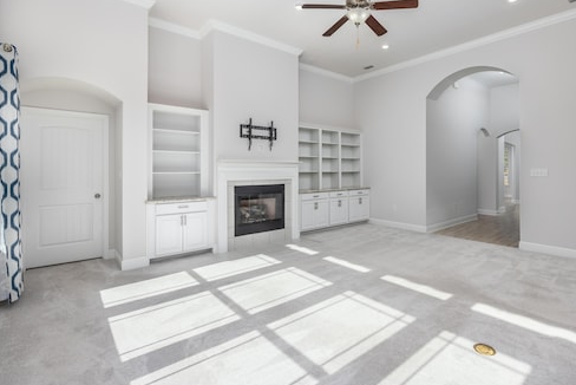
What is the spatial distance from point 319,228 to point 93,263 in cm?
366

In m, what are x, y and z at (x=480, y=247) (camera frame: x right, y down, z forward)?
(3.10, 0.87, 4.76)

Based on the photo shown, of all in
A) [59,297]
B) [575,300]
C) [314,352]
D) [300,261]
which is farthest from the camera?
[300,261]

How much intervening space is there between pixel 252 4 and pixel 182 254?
11.7 ft

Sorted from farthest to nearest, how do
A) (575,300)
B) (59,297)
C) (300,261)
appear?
1. (300,261)
2. (59,297)
3. (575,300)

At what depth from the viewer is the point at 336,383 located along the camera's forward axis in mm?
1887

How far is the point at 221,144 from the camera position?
480cm

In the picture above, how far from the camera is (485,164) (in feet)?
25.4

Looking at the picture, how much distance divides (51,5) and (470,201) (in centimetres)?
824

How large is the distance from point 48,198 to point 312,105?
15.4 ft

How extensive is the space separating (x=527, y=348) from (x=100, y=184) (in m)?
5.11

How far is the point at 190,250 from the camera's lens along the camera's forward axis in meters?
4.59

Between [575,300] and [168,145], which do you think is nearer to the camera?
[575,300]

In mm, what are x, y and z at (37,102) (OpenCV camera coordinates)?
(-3108, -1147, 4065)

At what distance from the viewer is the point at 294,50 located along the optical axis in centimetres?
540

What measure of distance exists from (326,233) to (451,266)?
8.39 ft

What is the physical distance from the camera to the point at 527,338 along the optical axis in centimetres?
224

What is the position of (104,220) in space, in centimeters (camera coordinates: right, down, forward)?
(-256, 37, 462)

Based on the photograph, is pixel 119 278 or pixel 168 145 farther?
pixel 168 145

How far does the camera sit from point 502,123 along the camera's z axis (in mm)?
7387

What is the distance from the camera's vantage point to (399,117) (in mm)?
6223

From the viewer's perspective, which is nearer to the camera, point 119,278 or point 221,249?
point 119,278

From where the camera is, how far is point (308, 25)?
4.52 m
